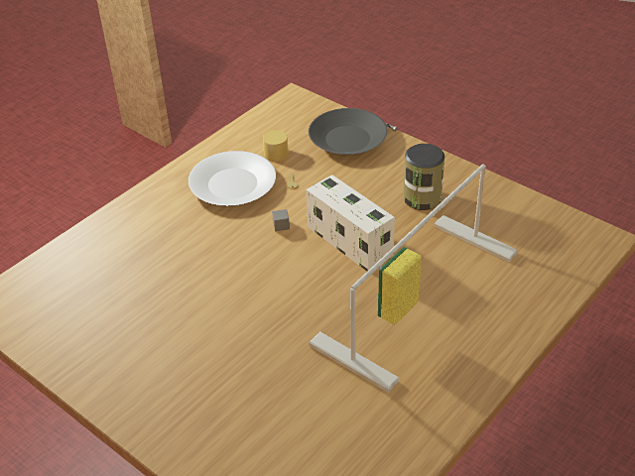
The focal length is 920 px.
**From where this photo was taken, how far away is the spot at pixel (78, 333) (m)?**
1.56 m

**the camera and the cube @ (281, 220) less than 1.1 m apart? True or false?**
false

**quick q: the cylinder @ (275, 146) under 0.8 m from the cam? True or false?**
false

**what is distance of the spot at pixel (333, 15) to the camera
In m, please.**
3.89 m

